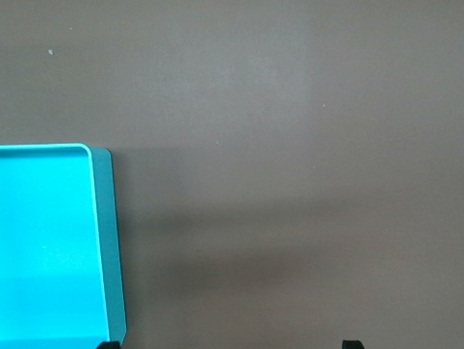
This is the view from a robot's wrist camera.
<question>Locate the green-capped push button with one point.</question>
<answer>I can't spot any green-capped push button.</answer>
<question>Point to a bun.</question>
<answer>I don't see a bun.</answer>
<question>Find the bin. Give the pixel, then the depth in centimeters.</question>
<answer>(109, 250), 51.3 centimeters</answer>
